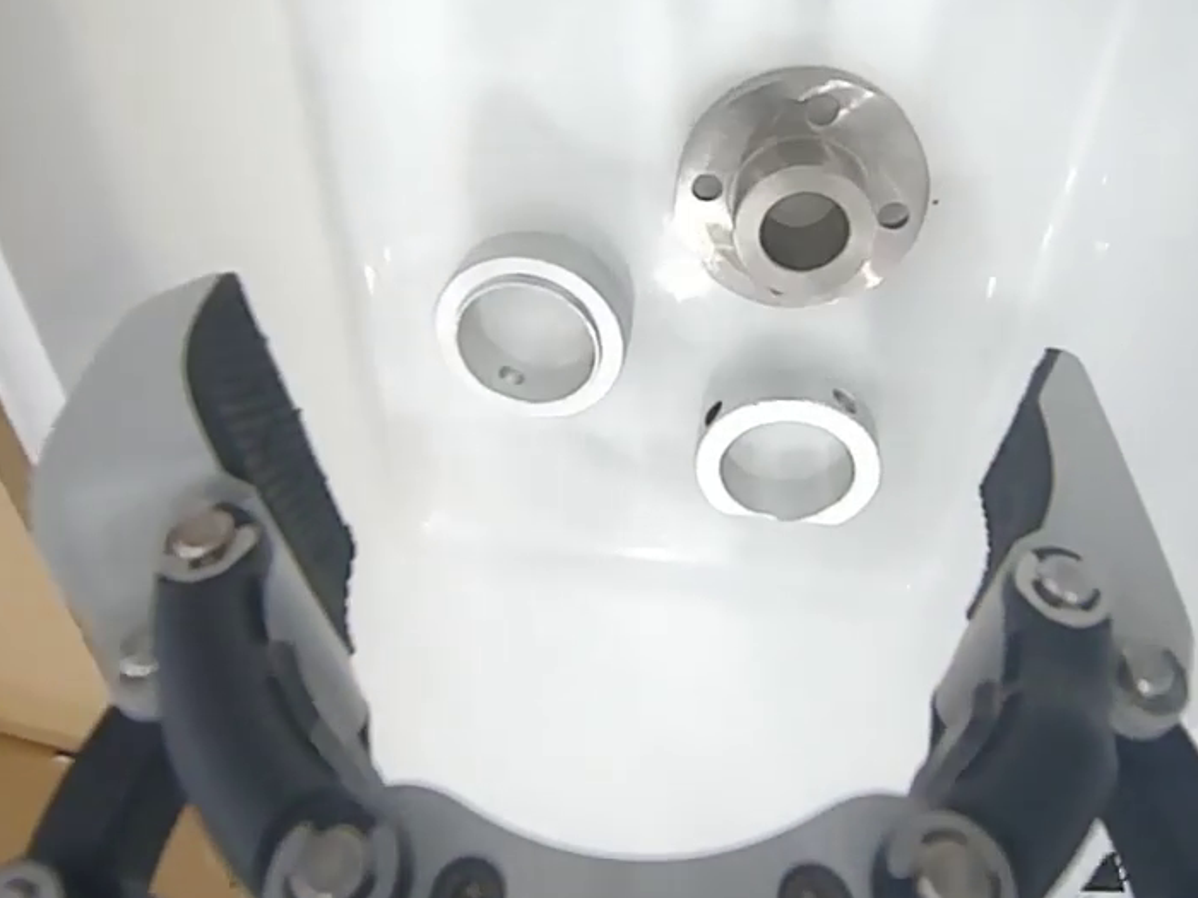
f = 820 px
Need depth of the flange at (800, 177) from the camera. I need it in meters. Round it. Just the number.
0.16
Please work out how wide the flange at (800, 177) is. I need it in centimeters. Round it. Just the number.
5
